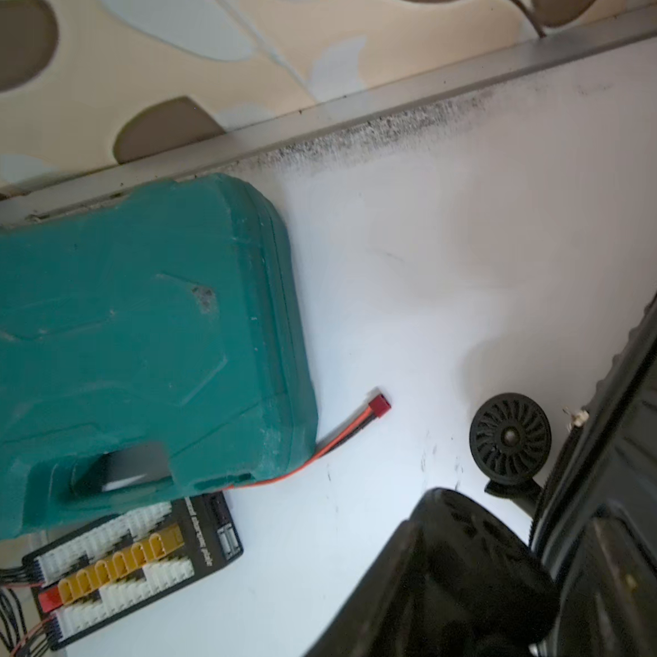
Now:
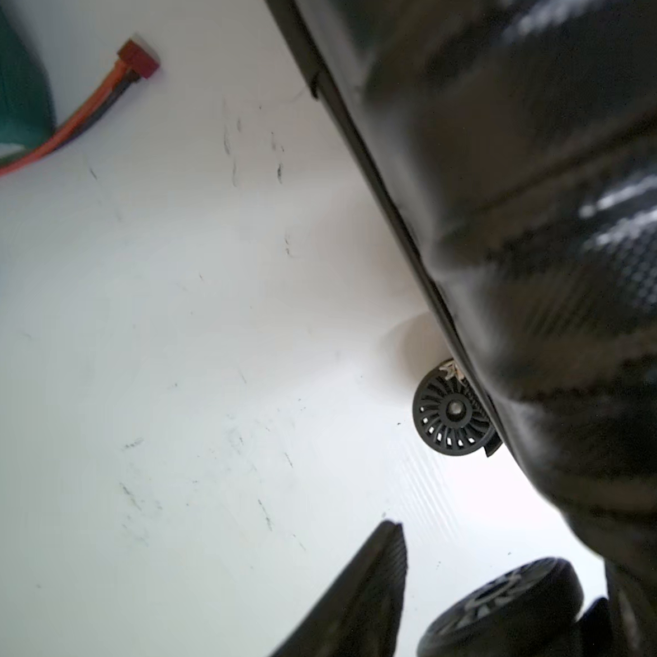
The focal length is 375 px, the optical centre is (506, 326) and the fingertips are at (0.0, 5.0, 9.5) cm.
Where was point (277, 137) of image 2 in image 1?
[459, 461]
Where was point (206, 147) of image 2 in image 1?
[407, 463]
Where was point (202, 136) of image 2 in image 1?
[406, 455]
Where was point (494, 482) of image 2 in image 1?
out of view
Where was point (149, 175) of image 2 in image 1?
[365, 482]
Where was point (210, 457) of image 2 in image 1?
out of view
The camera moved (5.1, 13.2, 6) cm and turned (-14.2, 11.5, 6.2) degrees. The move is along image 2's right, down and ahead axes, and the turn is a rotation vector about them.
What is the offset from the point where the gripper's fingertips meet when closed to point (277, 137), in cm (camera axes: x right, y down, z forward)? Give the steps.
In image 1: (459, 461)
Lens distortion: small, but non-square pixels can throw off triangulation
Depth ≈ 21.8 cm
Right of the camera ≈ -13.4 cm
Down from the camera ≈ -10.3 cm
Offset = (right, down, depth) − fingertips = (-13.4, -10.3, 21.8) − (0.0, 5.0, 9.5) = (-13.4, -15.3, 12.3) cm
Between the fingers? no
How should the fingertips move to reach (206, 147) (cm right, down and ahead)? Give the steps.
In image 1: (407, 463)
Lens distortion: small, but non-square pixels can throw off triangulation
Depth ≈ 21.3 cm
Right of the camera ≈ -17.1 cm
Down from the camera ≈ -9.5 cm
Offset = (right, down, depth) − fingertips = (-17.1, -9.5, 21.3) − (0.0, 5.0, 9.5) = (-17.1, -14.5, 11.8) cm
Between the fingers? no
